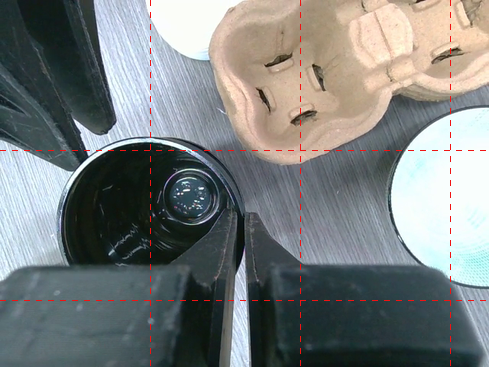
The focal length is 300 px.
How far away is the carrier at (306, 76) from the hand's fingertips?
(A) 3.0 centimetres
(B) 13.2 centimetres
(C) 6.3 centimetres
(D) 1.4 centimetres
B
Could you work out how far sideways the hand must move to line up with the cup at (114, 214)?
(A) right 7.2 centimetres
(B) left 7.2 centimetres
B
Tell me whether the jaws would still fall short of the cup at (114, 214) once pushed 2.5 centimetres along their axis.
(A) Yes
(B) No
B
